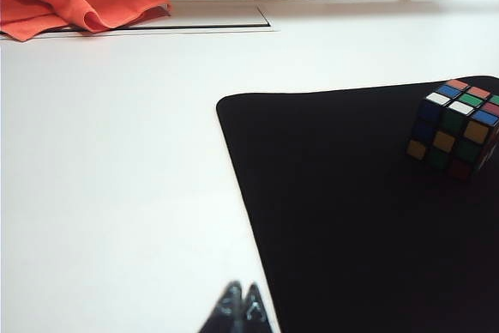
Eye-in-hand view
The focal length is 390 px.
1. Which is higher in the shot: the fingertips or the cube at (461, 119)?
the cube at (461, 119)
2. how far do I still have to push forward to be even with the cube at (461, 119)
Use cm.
21.4cm
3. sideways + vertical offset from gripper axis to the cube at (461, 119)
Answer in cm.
right by 14.8cm; down by 5.4cm
